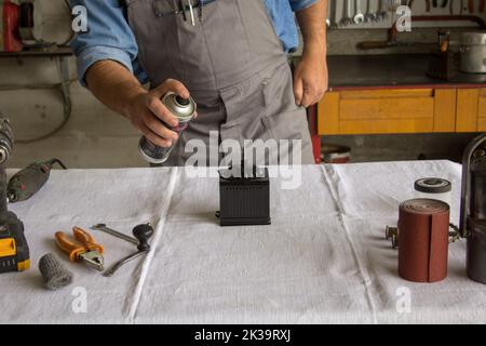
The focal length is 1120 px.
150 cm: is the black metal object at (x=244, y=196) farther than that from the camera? Yes
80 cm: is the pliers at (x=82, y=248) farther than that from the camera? Yes
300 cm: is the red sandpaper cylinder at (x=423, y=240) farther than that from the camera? No
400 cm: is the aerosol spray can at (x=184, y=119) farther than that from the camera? No
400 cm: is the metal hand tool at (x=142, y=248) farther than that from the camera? No
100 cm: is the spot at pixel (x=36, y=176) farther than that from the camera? Yes
